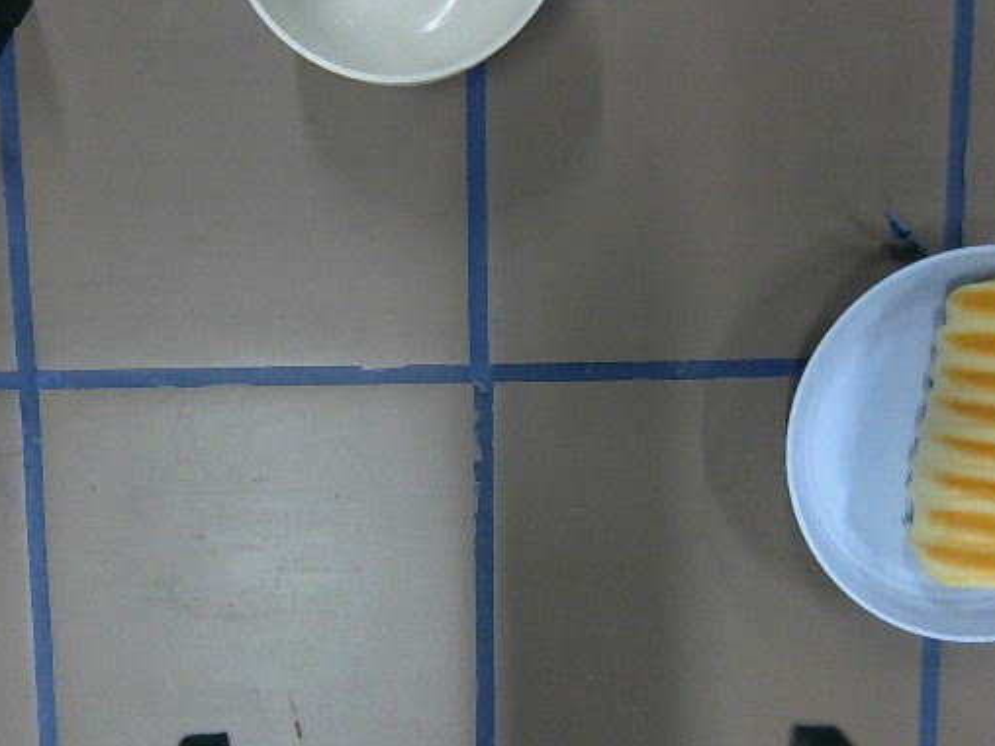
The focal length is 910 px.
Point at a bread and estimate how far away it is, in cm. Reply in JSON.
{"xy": [984, 463], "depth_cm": 43.3}
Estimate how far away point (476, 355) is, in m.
0.477
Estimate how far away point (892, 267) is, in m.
0.469
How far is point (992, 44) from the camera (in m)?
0.455
